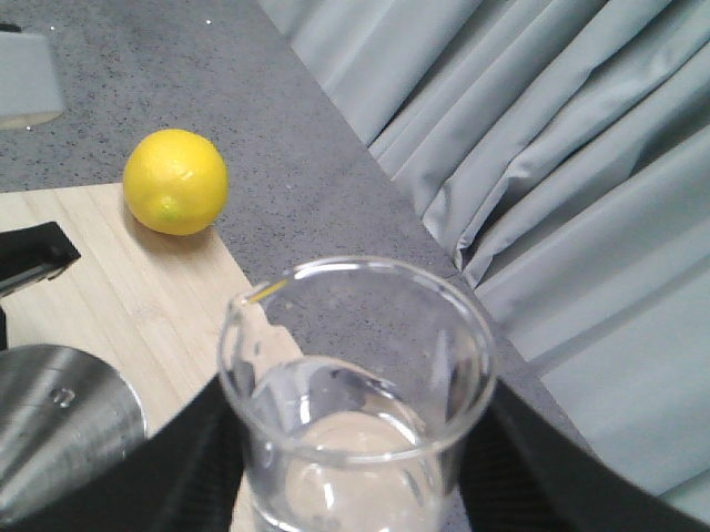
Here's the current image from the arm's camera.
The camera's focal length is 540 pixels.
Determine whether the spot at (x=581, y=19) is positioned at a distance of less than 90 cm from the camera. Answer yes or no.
yes
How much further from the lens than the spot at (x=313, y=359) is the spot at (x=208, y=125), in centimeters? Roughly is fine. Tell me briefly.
Around 40 cm, I think.
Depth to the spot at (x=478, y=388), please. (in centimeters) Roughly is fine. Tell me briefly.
About 10 cm.
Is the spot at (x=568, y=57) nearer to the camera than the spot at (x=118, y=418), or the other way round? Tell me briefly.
The spot at (x=118, y=418).
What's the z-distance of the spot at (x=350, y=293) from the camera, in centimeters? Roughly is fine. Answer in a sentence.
It's about 11 cm away.
